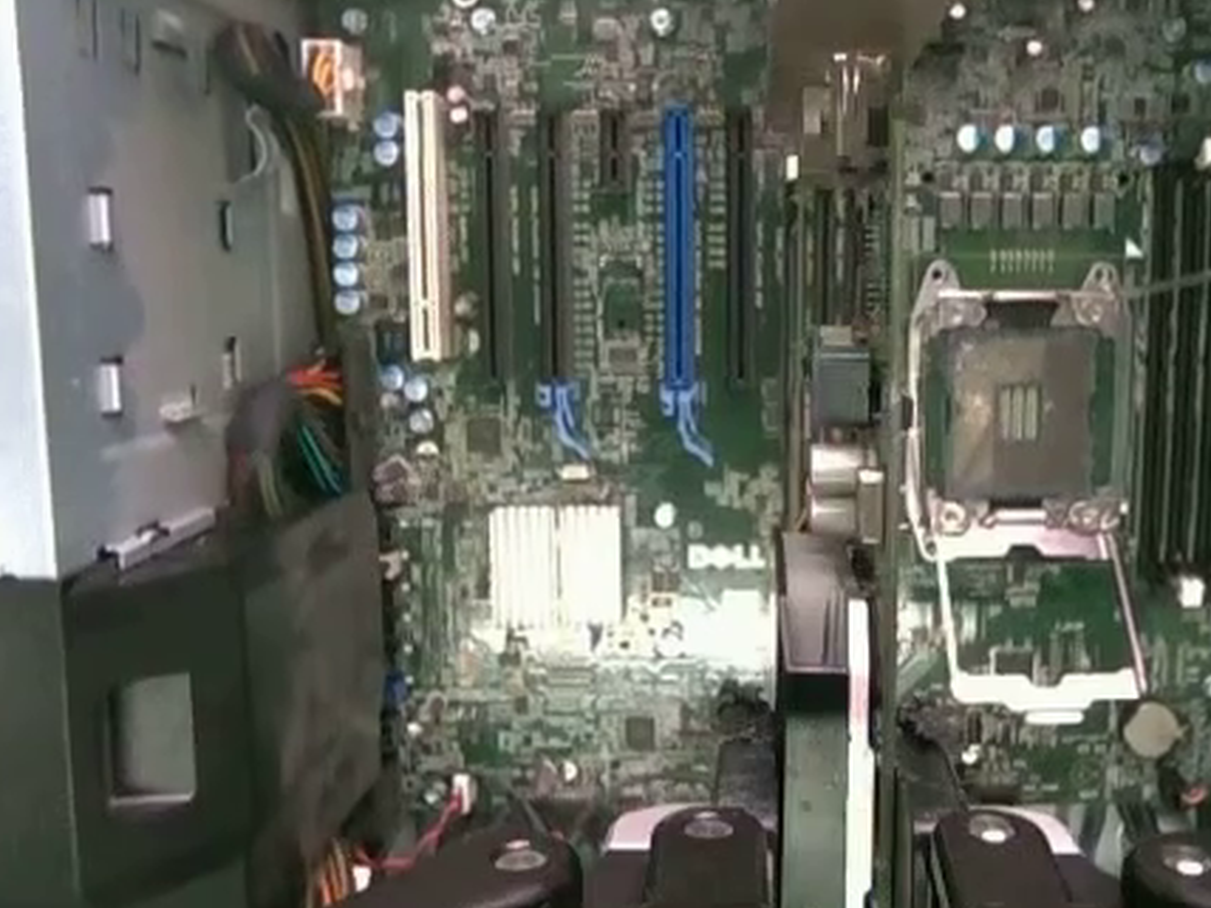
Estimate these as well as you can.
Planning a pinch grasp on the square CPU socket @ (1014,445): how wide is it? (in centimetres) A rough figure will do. 5
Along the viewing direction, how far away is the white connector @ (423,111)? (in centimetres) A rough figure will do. 35
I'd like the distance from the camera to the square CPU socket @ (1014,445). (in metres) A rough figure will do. 0.38
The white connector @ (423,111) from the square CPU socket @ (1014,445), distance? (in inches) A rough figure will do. 9
